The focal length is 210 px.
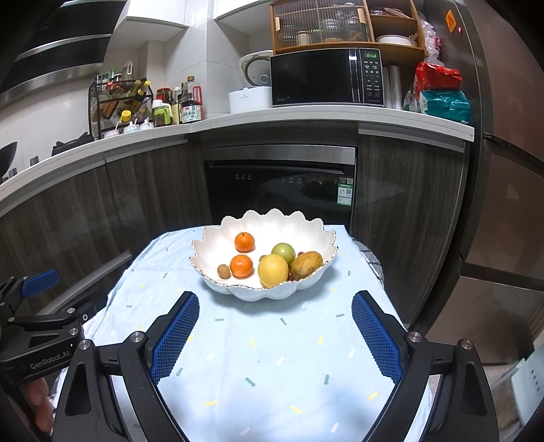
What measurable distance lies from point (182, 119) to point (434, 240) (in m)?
1.085

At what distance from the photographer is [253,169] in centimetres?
70.3

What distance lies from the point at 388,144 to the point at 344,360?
0.514m

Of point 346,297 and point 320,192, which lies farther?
point 320,192

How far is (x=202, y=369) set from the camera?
8.97 inches

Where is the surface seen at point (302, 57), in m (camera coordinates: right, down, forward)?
(0.103, -0.680, 0.590)

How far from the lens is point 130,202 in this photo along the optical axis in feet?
1.920

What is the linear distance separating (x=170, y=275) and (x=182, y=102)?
78.9cm

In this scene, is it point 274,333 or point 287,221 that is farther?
point 287,221

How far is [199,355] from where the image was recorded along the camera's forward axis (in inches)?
9.79

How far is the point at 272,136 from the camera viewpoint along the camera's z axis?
24.16 inches

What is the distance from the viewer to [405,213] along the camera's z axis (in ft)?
1.701

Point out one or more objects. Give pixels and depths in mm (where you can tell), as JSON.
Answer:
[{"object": "dark red fruit", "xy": [290, 277]}, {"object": "bowl", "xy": [269, 291], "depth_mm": 296}]

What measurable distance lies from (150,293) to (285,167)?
52.1cm

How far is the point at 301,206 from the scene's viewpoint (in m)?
0.678

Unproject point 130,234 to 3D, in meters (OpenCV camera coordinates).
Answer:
(-0.509, 0.001, 0.609)

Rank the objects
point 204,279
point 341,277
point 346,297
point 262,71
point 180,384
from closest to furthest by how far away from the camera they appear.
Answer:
point 180,384
point 204,279
point 346,297
point 341,277
point 262,71

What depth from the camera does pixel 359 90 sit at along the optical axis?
567 mm
